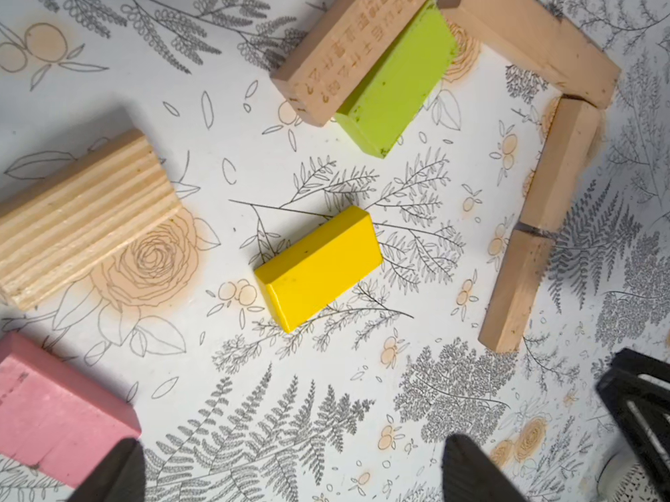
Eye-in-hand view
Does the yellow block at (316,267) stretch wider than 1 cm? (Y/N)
Y

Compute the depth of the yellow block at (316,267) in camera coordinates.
about 20 cm

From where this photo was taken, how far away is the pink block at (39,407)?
about 15 cm

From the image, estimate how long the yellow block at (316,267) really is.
about 6 cm

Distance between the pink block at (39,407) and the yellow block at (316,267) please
about 11 cm

